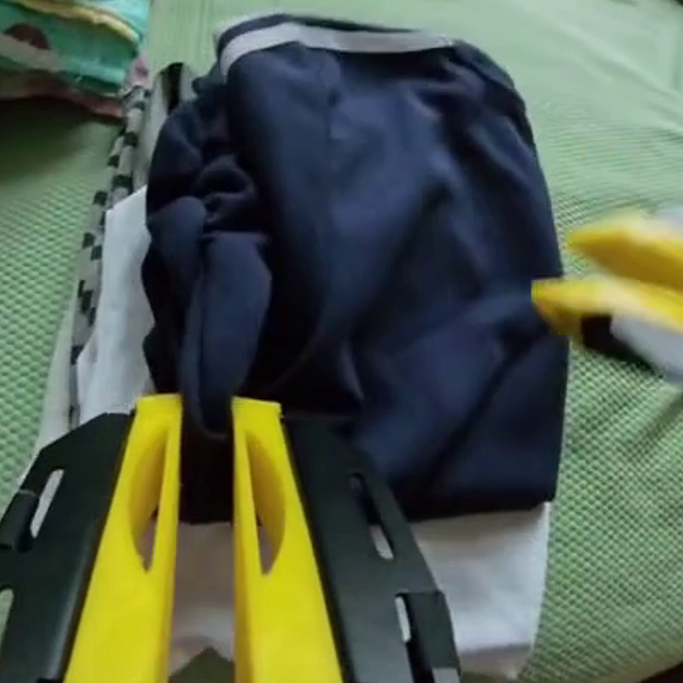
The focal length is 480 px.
Q1. What's the camera depth reading for the point at (x=437, y=542) (cm)? Roughly is fine. Digits only.
A1. 28

Q2. Work out how far the point at (x=542, y=661) is from the point at (x=475, y=588). Give it in cm. Roughly is fine. Digits only.
A2. 12

Q3. Estimate the camera's range to the point at (x=560, y=175). Give it in cm. Roughly is fine. Digits only.
A3. 48

Q4. How far is the point at (x=45, y=152) from me, looking through this camera (cm)? Roughly is fine. Digits only.
A4. 34

